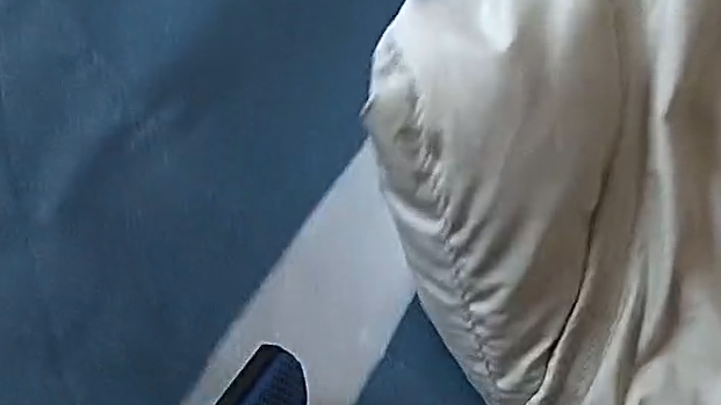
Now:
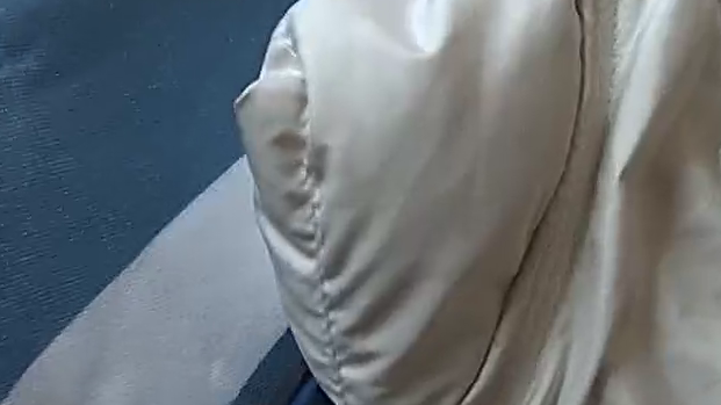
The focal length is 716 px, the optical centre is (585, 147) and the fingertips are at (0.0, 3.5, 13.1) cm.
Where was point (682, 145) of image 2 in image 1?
[713, 84]
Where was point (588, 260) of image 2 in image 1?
[651, 188]
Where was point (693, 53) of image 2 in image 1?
[710, 7]
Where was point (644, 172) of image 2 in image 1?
[685, 110]
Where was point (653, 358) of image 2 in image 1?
[718, 261]
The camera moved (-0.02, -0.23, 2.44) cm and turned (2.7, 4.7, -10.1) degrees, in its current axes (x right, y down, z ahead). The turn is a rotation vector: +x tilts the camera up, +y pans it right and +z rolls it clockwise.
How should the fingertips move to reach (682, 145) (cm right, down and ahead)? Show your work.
Match in image 1: (713, 84)
Lens distortion: too large to triangulate
Estimated depth ≈ 12.0 cm
Right of the camera = (x − centre x) × depth / focal length = (682 − 585) × 12.0 / 716 = 1.6 cm
Down from the camera = (y − centre y) × depth / focal length = (145 − 147) × 12.0 / 716 = 0.0 cm
From the fingertips = (right, down, depth) − fingertips = (1.6, 0.0, 12.0) − (0.0, 3.5, 13.1) = (1.6, -3.5, -1.1) cm
Between the fingers? no
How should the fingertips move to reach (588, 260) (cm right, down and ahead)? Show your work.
Match in image 1: (651, 188)
Lens distortion: small
Corrected for the turn = (651, 188) rotated by (-2.7, -4.7, 10.1) degrees = (581, 227)
Parallax in y = 227 − 260 = -33 px
Pixels from centre = 227 − 147 = 80 px
Depth = (focal length × move down − pixels from centre × move ahead) / parallax = (716 × (-0.23) − 80 × 2.44) / (-33) = (-164.68 − 195.2) / (-33) = -359.88 / (-33) = 10.9 cm
Right of the camera = (x − centre x) × depth / focal length = (588 − 585) × 10.9 / 716 = 0.0 cm
Down from the camera = (y − centre y) × depth / focal length = (260 − 147) × 10.9 / 716 = 1.7 cm
From the fingertips = (right, down, depth) − fingertips = (0.0, 1.7, 10.9) − (0.0, 3.5, 13.1) = (0.0, -1.8, -2.2) cm
Between the fingers? no
